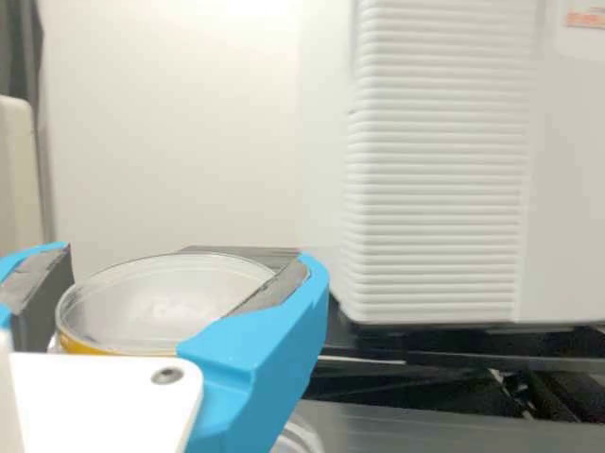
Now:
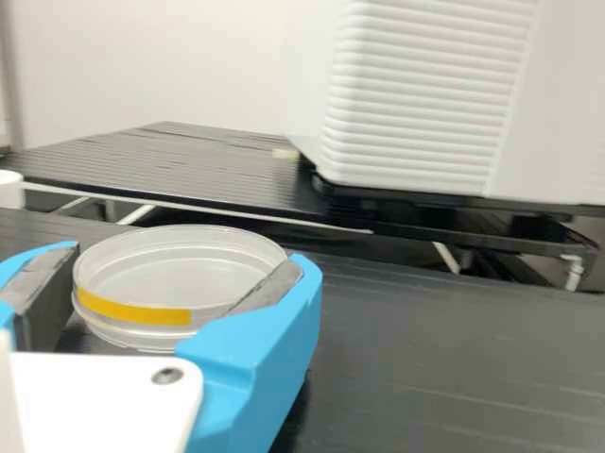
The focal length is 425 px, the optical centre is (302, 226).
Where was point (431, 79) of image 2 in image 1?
[438, 219]
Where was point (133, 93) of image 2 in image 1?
[162, 228]
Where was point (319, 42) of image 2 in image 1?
[329, 188]
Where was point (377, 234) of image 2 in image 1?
[411, 364]
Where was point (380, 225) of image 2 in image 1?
[412, 354]
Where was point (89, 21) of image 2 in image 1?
[121, 170]
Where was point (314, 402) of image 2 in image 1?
out of view
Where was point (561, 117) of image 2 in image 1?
[574, 238]
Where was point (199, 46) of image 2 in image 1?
[221, 180]
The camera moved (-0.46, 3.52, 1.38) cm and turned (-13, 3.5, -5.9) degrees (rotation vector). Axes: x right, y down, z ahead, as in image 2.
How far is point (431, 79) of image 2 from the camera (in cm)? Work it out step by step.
Match in image 1: (438, 219)
Lens distortion: small
With the camera's turn undone = (438, 219) rotated by (13, -3.5, 5.9) degrees = (418, 135)
Shift in y = 135 - 79 = 56 px
Pixels from centre = 135 - 226 = -91 px
Depth = (focal length · move down - pixels from centre · move ahead) / shift = (425 · 3.52 - (-91) · 1.38) / 56 = (1496 - (-125.58)) / 56 = 1621.58 / 56 = 29.0 cm
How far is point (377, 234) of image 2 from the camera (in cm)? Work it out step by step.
Match in image 1: (411, 364)
Lens distortion: small
With the camera's turn undone = (411, 364) rotated by (13, -3.5, 5.9) degrees = (370, 271)
Shift in y = 271 - 234 = 37 px
Pixels from centre = 271 - 226 = 45 px
Depth = (focal length · move down - pixels from centre · move ahead) / shift = (425 · 3.52 - 45 · 1.38) / 37 = (1496 - 62.1) / 37 = 1433.9 / 37 = 38.8 cm
